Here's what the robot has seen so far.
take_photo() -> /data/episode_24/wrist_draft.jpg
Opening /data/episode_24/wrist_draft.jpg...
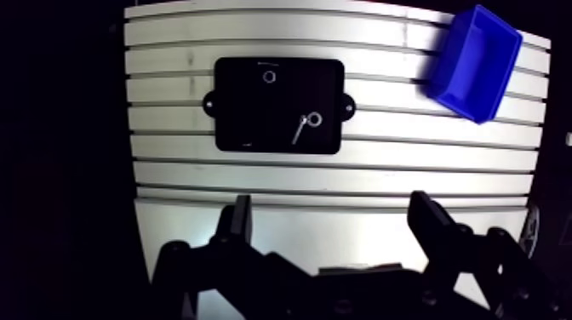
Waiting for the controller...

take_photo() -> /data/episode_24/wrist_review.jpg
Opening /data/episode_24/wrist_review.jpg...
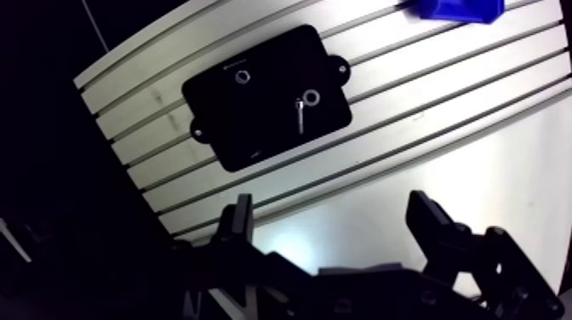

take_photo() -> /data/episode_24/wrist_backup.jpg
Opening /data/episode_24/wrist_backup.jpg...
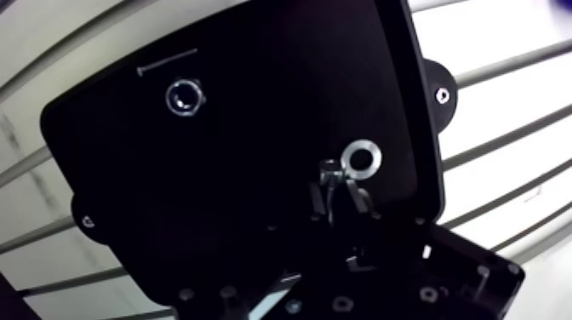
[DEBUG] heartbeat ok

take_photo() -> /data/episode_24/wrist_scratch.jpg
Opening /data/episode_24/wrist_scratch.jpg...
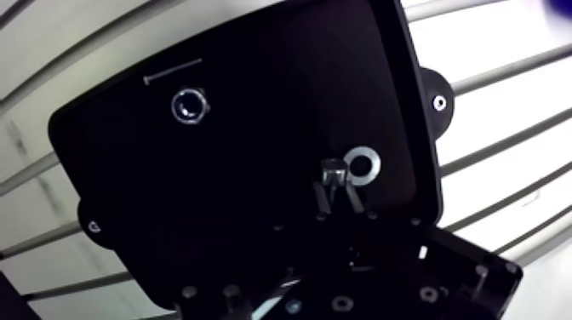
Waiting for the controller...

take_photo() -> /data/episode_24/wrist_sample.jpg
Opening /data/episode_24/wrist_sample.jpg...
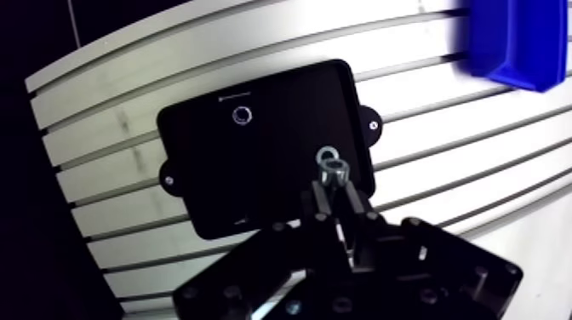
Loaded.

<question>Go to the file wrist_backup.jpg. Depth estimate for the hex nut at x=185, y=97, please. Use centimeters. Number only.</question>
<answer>15.1</answer>
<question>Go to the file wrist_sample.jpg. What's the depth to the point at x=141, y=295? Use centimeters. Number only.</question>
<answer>39.5</answer>
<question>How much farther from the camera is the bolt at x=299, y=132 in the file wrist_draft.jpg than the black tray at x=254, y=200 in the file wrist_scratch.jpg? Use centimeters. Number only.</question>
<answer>33.4</answer>
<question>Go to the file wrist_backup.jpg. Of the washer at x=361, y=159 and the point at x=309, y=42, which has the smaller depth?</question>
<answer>point at x=309, y=42</answer>
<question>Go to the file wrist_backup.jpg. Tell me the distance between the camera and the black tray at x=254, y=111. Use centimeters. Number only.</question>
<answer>15.8</answer>
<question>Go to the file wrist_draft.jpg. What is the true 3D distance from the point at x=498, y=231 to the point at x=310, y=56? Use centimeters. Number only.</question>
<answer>42.3</answer>
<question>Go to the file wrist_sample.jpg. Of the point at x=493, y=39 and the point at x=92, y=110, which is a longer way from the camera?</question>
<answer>point at x=92, y=110</answer>
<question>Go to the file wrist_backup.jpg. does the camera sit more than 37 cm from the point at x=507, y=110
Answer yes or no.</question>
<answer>no</answer>
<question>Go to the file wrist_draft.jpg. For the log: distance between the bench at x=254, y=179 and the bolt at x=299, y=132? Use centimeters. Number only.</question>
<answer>11.2</answer>
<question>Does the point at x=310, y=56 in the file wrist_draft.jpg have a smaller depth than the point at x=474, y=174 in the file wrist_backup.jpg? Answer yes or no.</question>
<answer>no</answer>
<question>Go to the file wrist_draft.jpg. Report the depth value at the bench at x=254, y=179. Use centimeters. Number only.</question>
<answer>55.5</answer>
